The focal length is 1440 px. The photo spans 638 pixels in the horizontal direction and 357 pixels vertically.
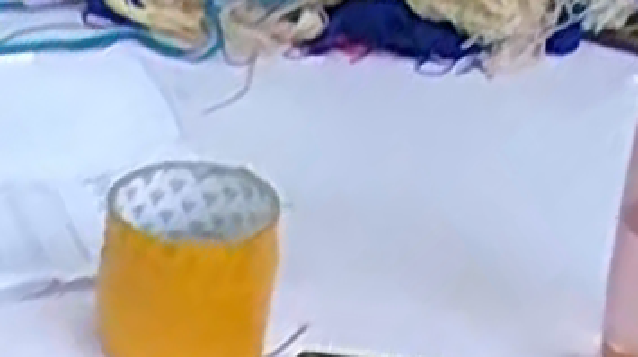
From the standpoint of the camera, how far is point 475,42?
3.453ft

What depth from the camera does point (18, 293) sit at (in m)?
0.729

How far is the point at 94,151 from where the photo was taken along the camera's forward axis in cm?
88.5

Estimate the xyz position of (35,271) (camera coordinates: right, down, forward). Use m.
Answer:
(-0.149, 0.049, 0.748)

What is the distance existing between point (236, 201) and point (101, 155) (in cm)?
19.2

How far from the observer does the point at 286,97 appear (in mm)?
988

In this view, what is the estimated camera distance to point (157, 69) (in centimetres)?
99.5

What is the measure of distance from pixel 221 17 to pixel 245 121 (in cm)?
10.1

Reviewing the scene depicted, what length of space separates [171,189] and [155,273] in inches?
2.66

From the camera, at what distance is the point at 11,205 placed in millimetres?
815

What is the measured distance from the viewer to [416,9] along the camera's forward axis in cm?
106.8

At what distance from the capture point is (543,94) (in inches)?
43.24

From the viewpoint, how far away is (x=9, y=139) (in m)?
0.877

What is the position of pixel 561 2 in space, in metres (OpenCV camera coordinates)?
(0.184, -0.134, 1.113)

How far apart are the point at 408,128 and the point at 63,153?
0.258 metres

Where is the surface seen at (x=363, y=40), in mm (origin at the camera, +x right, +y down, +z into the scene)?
(32, -101, 1051)
